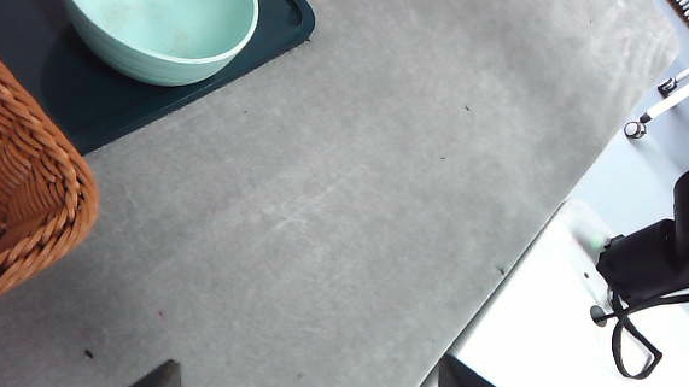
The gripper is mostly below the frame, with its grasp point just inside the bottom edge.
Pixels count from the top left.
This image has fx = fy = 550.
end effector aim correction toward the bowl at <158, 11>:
110 millimeters to the left, 88 millimeters up
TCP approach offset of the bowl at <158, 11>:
320 millimeters
